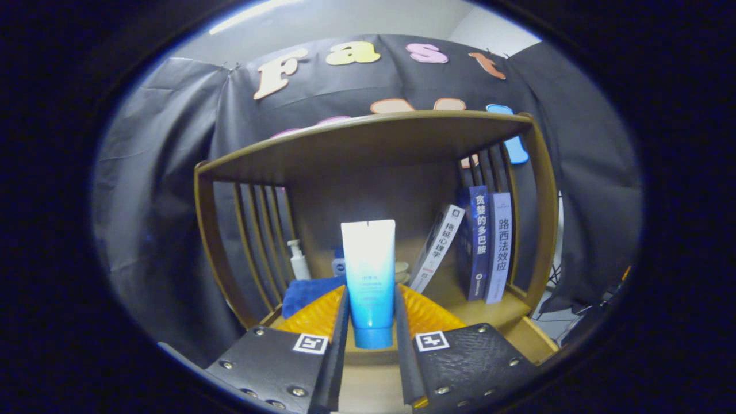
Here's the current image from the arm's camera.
Operator: Where in the image do you see a folded blue cloth, and how far from the camera (in cm)?
Robot: <307, 290>, 38.1 cm
